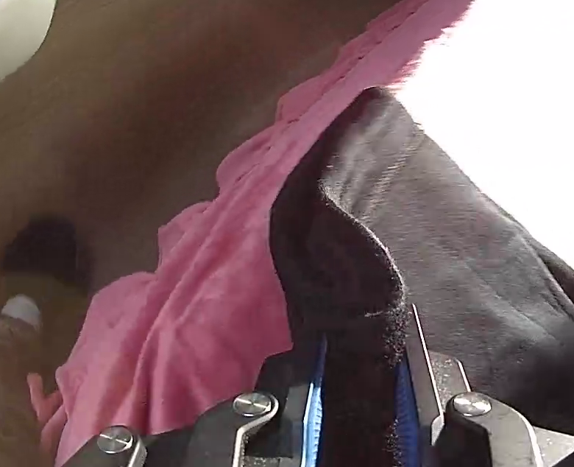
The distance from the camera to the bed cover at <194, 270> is 21.0 centimetres.
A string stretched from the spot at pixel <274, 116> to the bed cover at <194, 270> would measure 63.3 centimetres.
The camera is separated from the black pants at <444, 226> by 26.6 centimetres.
